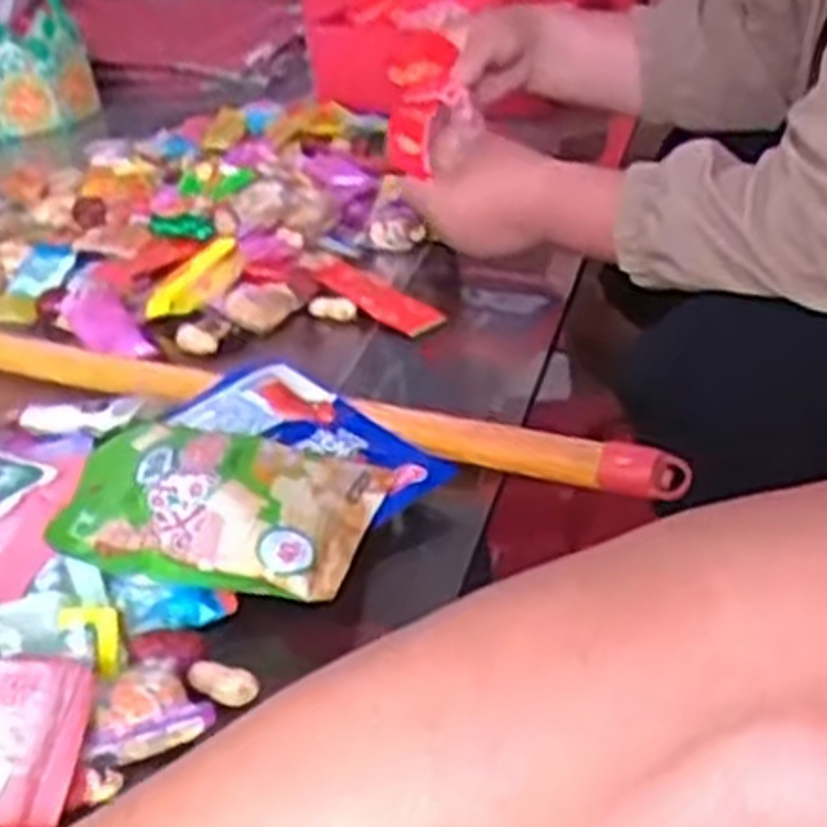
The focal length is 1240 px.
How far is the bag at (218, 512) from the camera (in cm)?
62.0
